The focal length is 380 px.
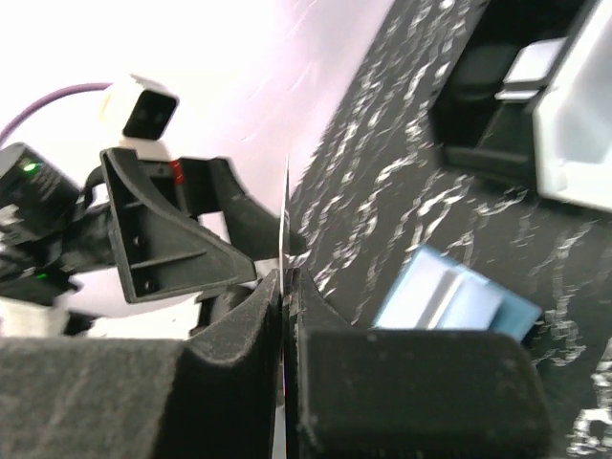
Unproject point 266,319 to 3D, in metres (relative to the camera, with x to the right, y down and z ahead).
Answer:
(-0.010, 0.021, 0.092)

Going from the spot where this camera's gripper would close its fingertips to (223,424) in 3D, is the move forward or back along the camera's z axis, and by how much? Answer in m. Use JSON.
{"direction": "back", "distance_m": 0.096}

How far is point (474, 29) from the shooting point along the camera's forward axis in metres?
0.342

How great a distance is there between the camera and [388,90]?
58.2 centimetres

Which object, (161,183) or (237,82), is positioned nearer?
(161,183)

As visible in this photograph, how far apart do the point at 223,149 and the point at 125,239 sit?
1.616 ft

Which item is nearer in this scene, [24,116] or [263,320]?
[263,320]

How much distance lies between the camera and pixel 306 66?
699 mm

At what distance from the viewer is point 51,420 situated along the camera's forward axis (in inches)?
1.14

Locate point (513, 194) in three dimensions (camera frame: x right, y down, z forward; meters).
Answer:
(0.185, -0.035, 0.335)

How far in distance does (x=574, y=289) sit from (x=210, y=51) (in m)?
0.626

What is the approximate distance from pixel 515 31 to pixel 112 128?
14.72 inches

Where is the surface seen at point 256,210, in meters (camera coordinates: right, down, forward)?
(-0.044, -0.019, 0.329)

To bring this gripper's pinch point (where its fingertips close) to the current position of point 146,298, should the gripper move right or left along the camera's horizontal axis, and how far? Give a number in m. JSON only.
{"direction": "left", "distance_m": 0.093}

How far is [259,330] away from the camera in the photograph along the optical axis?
0.275 ft

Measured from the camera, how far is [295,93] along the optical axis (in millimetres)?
709

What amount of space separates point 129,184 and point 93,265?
123 mm

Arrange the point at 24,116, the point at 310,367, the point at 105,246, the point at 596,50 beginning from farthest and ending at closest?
the point at 24,116
the point at 105,246
the point at 596,50
the point at 310,367

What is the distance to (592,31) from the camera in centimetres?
24.1

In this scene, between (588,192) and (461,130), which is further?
(461,130)

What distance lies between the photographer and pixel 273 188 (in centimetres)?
75.0

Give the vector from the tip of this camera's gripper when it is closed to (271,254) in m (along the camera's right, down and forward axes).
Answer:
(-0.023, 0.002, 0.176)

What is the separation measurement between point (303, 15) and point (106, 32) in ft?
1.079

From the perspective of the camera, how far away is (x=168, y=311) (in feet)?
1.593

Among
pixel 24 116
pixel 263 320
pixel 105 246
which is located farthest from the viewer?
pixel 24 116

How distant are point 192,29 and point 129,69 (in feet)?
0.408

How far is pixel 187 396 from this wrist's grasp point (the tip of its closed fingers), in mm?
112
